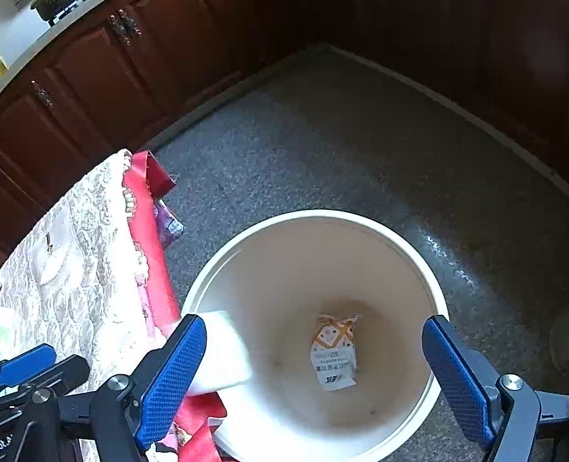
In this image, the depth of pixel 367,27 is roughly 1025 millimeters.
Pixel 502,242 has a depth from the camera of 671 millimeters.
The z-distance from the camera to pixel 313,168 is 1007 millimeters.
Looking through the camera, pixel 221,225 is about 986 millimeters away.
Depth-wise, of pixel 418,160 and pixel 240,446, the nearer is pixel 240,446.
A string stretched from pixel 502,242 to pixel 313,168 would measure 637 millimeters.
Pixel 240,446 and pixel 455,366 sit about 234 millimeters from each other.
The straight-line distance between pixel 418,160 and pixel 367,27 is 637 millimeters.
